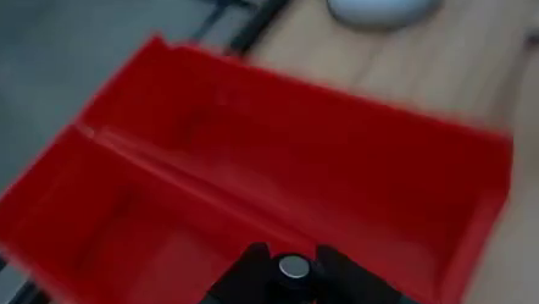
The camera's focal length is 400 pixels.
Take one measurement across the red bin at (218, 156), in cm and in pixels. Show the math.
True size: about 29.7 cm
Opposite edges: (37, 159), (468, 282)
Apparent size = sqrt((468 - 37)^2 + (282 - 159)^2) = 448 px
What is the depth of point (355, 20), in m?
0.412
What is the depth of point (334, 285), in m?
0.083
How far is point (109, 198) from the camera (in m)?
0.339
